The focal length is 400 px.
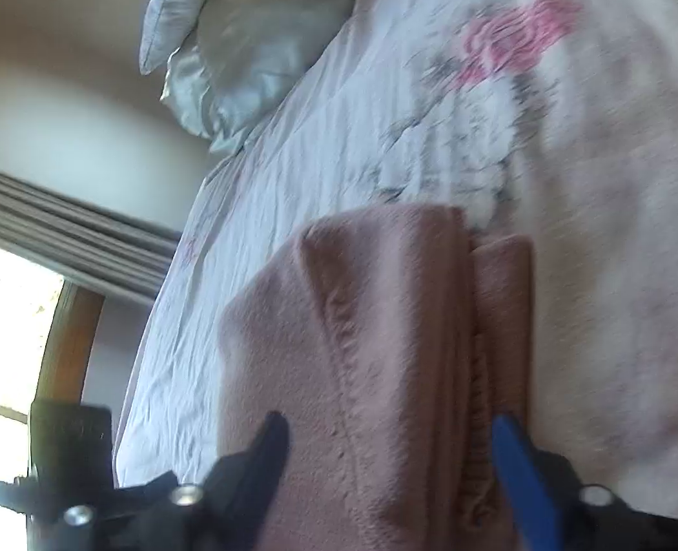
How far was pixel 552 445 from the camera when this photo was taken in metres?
0.13

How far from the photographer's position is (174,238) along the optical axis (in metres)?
1.58

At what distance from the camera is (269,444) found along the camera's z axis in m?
0.10

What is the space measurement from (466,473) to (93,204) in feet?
5.55

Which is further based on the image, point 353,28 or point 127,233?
point 127,233

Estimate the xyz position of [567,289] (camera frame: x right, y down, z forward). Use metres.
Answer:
(0.095, 0.004, 0.146)

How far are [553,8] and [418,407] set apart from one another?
0.28 m

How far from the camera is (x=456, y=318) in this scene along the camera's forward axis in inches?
6.31

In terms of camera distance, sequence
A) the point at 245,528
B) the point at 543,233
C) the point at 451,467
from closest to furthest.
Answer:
the point at 245,528 < the point at 451,467 < the point at 543,233

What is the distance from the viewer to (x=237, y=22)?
0.71 m

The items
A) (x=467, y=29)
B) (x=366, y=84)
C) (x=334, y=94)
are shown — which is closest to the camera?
(x=467, y=29)

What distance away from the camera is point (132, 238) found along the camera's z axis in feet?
4.85

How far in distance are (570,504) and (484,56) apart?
11.32 inches

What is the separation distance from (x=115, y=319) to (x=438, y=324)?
1654 mm

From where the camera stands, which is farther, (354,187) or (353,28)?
(353,28)

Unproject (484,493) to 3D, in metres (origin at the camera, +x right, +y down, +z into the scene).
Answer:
(0.057, 0.087, 0.133)

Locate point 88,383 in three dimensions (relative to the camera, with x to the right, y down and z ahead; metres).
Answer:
(-1.035, 0.395, 1.328)

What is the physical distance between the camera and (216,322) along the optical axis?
548mm

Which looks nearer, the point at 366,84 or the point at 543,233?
the point at 543,233

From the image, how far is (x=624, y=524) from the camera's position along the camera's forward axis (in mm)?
50

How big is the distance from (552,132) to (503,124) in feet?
0.12

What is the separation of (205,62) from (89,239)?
93.7 cm

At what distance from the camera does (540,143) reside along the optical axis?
0.18m
